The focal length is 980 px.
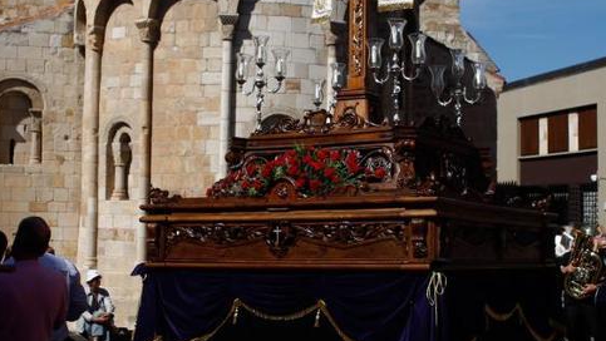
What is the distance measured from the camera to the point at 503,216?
862cm

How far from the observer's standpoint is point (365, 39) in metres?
9.60

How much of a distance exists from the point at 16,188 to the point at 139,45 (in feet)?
15.1

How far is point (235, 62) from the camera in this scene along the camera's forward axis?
1824 centimetres

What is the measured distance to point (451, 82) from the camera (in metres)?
10.3

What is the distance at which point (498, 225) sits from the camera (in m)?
8.54

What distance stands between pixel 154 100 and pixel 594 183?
44.4 feet

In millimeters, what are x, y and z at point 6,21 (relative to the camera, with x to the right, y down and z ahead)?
(-7064, -3555, 23570)

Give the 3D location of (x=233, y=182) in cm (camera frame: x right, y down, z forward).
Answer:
(-62, 10, 882)

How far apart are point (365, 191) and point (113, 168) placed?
12190mm

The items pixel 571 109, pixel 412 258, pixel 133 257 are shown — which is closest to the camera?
pixel 412 258

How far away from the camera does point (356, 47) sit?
31.7 ft

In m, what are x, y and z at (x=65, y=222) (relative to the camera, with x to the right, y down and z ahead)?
(-5.02, 1.09, 21.11)

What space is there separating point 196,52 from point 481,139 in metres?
13.7

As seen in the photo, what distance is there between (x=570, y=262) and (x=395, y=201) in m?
6.29

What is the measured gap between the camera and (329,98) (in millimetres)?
17560

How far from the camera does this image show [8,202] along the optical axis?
69.0 ft

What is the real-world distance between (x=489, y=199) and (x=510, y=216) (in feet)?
0.93

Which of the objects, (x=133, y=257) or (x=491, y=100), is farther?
(x=491, y=100)

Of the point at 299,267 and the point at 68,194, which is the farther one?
the point at 68,194

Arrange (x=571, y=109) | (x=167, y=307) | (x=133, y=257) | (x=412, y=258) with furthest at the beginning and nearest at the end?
1. (x=571, y=109)
2. (x=133, y=257)
3. (x=167, y=307)
4. (x=412, y=258)

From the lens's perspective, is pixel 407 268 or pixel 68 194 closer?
pixel 407 268

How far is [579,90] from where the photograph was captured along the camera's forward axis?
89.2 feet
